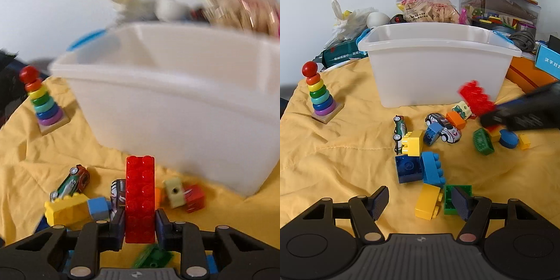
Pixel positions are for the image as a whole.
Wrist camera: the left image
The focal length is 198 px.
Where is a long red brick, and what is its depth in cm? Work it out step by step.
Position in the image: (140, 199)
Edges: (125, 199), (154, 199)
Span in the image = 154 - 125 = 29 px
Real span ≈ 2.0 cm
Depth = focal length · real span / span in the image = 198 · 2.0 / 29 = 13.7 cm
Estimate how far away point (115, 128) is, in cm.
23.0
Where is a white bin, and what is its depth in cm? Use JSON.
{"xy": [195, 106], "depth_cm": 14.1}
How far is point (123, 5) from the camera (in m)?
0.402
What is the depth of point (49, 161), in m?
0.273
